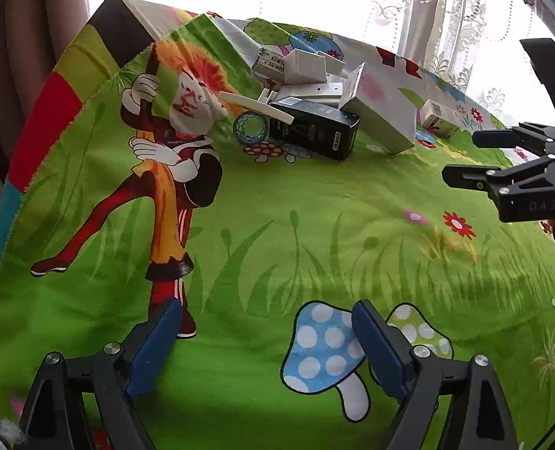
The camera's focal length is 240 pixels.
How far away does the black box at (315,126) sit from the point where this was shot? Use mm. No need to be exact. 207
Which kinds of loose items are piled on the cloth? Small boxes and a roll of tape
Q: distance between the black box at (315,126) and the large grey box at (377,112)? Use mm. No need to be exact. 67
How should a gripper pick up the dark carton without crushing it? Grip it gently across two opposite sides and lift it slowly, clear of the items around it.
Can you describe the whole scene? A colourful cloth printed with a cartoon figure, grass, flowers and mushrooms covers the surface. A cluster of small boxes and other items sits toward the far side, with lacy curtains behind. Black gripper fingers reach in from the bottom, and another black mechanical part shows at the right edge.
